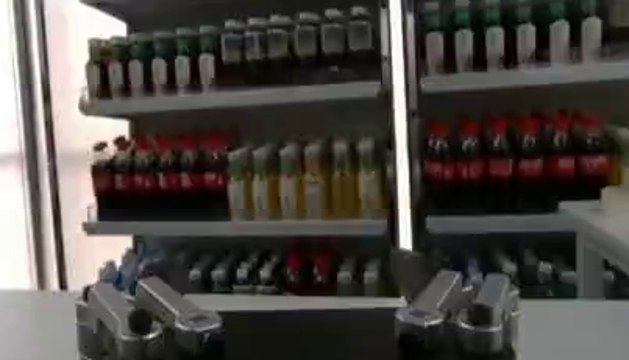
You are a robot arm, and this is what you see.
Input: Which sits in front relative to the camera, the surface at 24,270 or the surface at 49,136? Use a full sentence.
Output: From the camera's viewpoint, the closer of the surface at 24,270 and the surface at 49,136 is the surface at 49,136.
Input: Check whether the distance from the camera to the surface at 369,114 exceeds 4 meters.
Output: no
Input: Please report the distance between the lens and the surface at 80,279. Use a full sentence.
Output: Seen from the camera, the surface at 80,279 lies at a depth of 2.23 meters.
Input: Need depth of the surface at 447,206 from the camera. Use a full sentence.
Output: The surface at 447,206 sits 1.35 meters from the camera.
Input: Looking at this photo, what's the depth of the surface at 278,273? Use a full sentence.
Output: From where the picture was taken, the surface at 278,273 is about 1.46 meters away.
